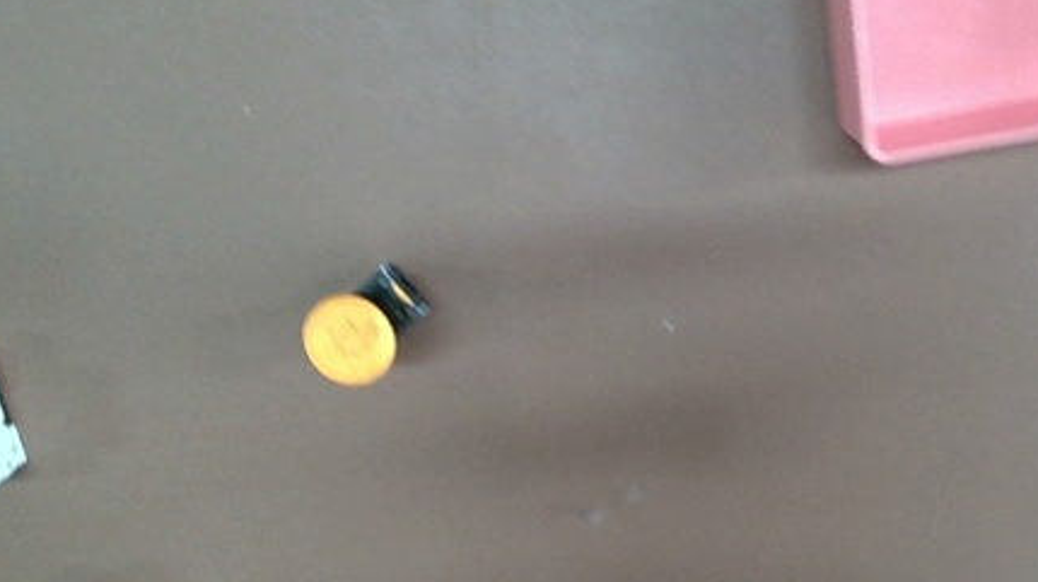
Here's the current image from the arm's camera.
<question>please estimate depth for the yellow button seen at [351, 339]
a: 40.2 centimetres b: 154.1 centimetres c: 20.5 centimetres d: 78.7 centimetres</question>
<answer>a</answer>
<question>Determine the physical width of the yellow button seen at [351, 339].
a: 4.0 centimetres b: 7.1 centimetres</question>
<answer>a</answer>
